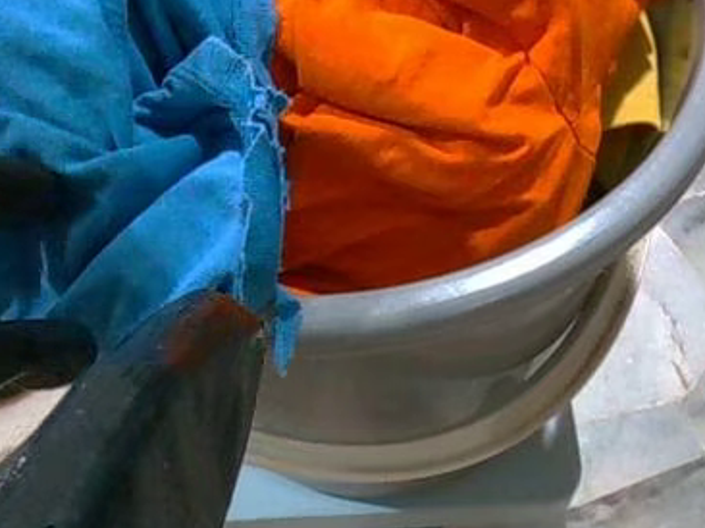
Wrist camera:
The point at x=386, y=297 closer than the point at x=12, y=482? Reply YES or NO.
NO.
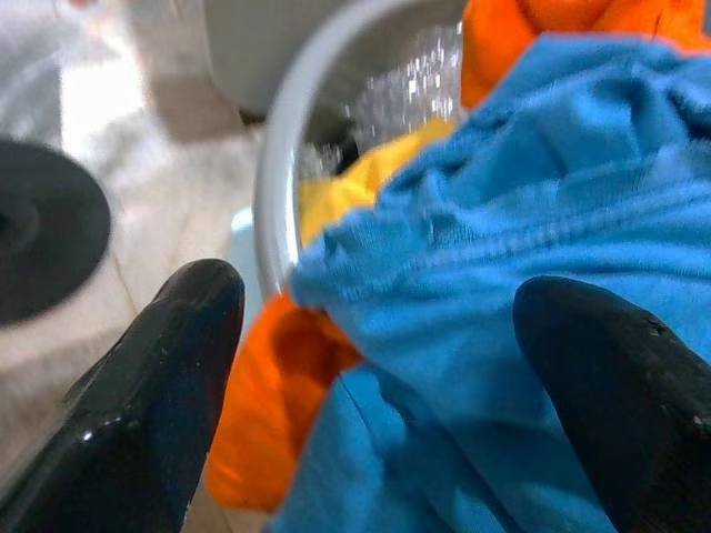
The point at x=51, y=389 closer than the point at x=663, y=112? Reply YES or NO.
NO.
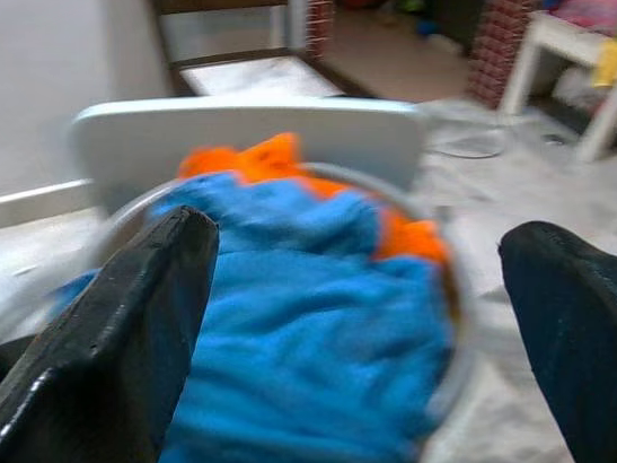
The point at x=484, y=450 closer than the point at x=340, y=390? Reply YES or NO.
NO.
